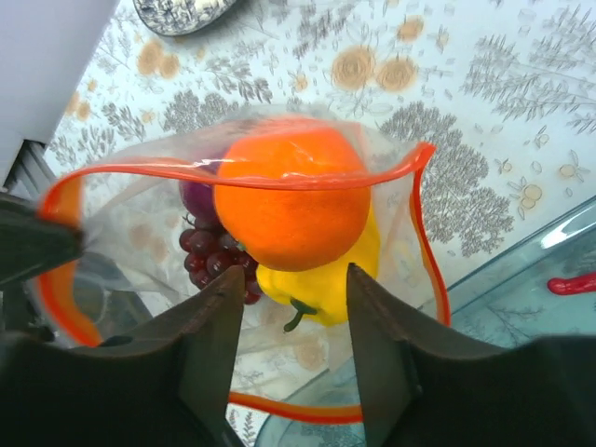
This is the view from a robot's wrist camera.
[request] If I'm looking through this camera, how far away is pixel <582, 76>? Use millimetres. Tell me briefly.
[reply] 243 mm from the camera.
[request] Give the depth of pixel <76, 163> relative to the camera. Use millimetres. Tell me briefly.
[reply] It's about 513 mm away.
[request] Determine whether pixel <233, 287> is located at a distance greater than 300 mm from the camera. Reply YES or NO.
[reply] NO
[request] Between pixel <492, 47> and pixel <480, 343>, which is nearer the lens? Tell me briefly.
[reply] Pixel <480, 343> sits closer.
